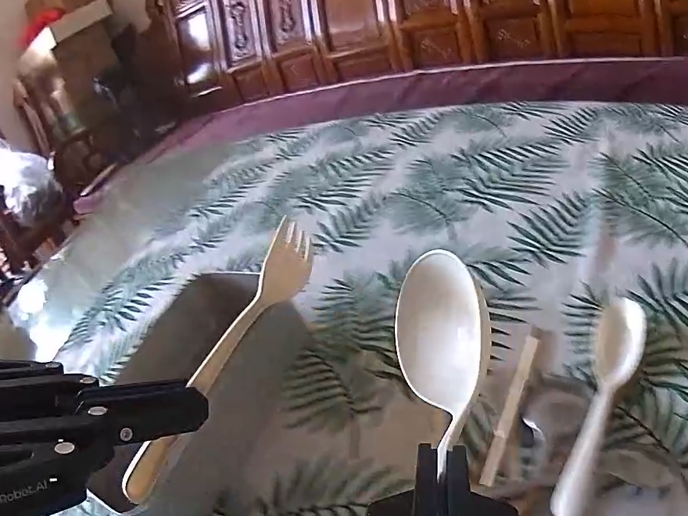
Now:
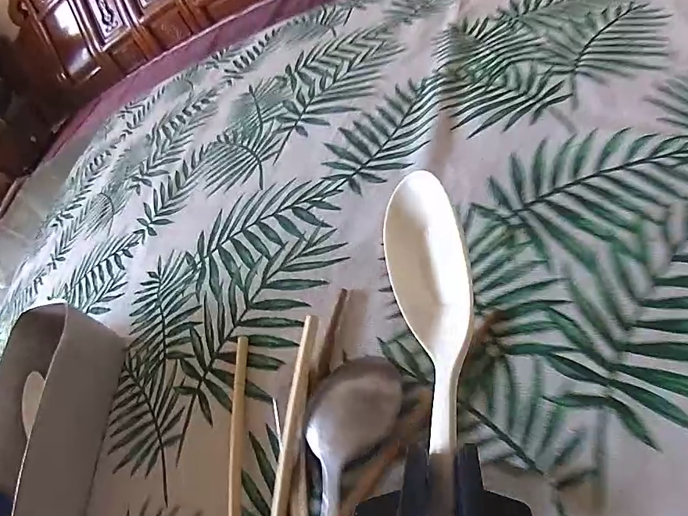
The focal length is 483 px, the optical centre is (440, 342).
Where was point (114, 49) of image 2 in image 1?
[239, 74]
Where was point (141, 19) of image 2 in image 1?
[273, 54]
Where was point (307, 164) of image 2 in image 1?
[495, 234]
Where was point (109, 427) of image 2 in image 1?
[286, 392]
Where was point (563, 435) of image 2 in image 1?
[687, 437]
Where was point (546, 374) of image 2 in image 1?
[677, 401]
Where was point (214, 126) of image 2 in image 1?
[392, 179]
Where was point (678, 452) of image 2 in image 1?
out of view
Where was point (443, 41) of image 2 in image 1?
[599, 167]
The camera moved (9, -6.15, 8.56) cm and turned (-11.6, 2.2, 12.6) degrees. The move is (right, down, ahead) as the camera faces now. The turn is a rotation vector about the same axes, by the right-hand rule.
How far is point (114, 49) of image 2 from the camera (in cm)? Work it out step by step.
In image 1: (239, 74)
Lens distortion: too large to triangulate
Depth ≈ 108.9 cm
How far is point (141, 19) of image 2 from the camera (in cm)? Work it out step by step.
In image 1: (273, 54)
Lens distortion: too large to triangulate
Depth ≈ 100.5 cm
